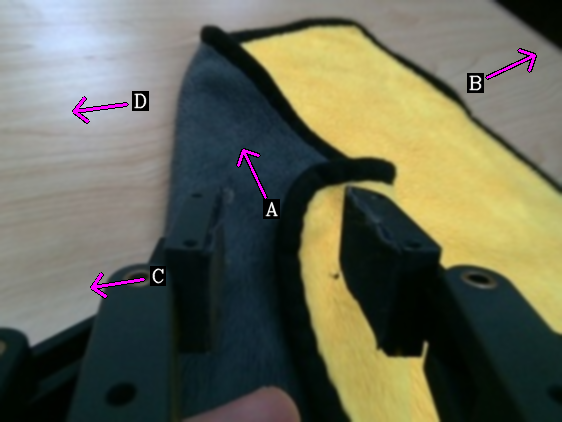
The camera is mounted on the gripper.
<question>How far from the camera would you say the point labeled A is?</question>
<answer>around 7.5 inches</answer>
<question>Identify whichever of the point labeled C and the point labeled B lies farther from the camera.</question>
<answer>the point labeled B</answer>
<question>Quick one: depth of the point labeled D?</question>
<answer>around 6.7 inches</answer>
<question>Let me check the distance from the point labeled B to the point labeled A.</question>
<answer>around 14.8 inches</answer>
